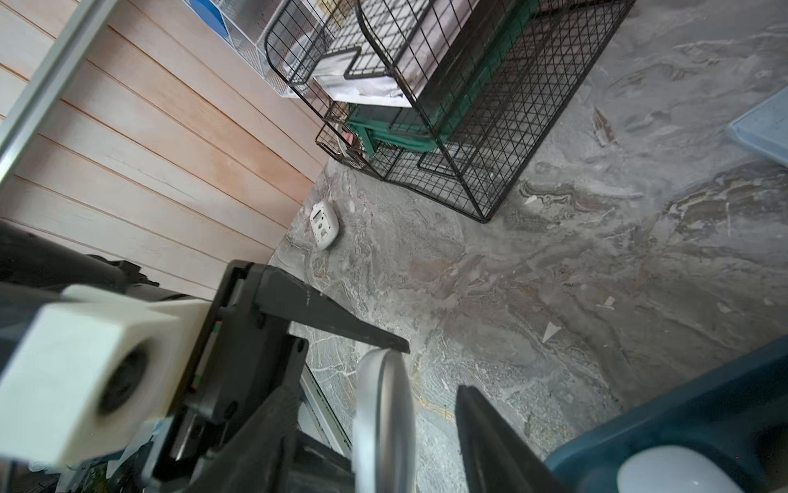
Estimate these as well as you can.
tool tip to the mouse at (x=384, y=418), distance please Approx. 0.3 in.
